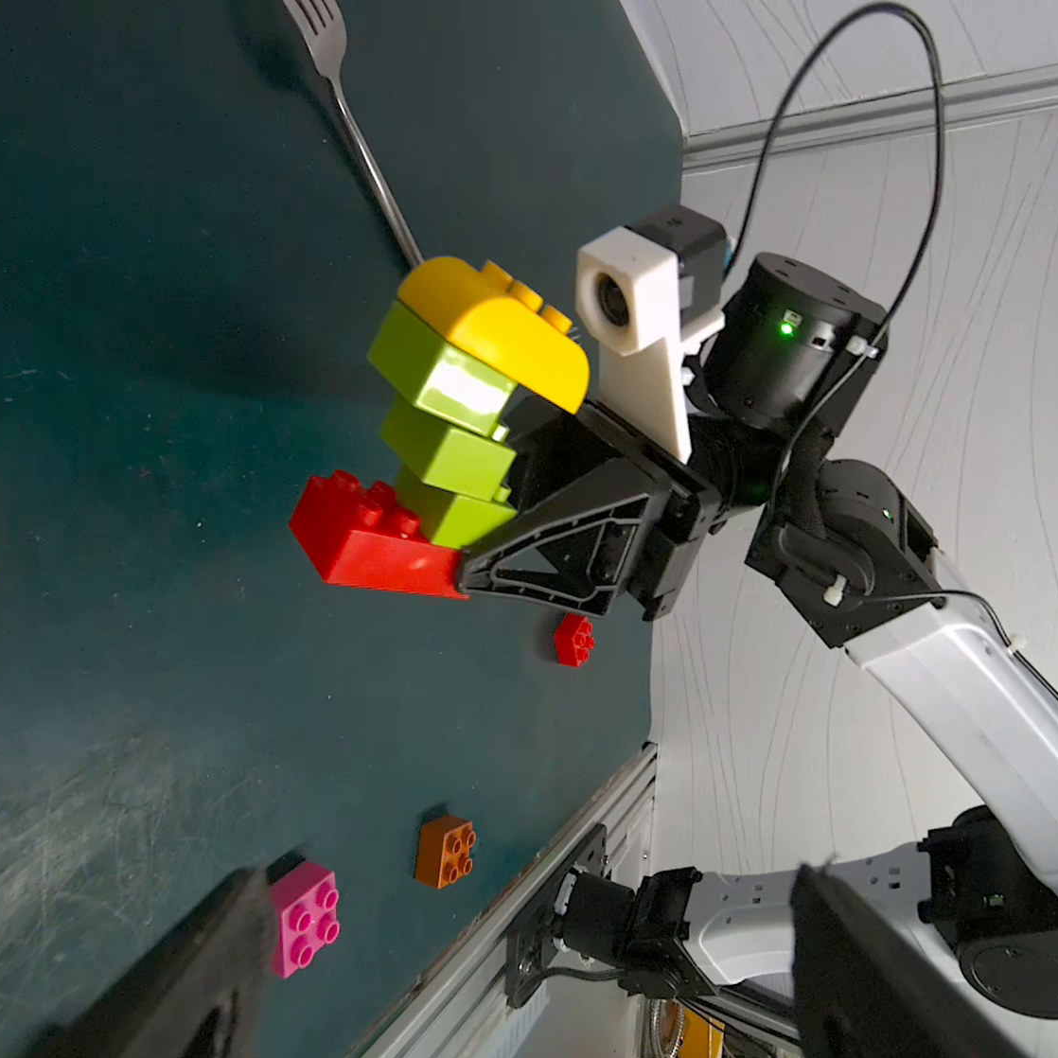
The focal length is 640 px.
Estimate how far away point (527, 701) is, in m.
0.52
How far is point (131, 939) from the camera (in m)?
0.24
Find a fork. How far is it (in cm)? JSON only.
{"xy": [346, 108], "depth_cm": 29.0}
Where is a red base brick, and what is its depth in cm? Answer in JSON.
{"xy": [366, 546], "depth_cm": 20.8}
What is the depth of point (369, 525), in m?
0.21
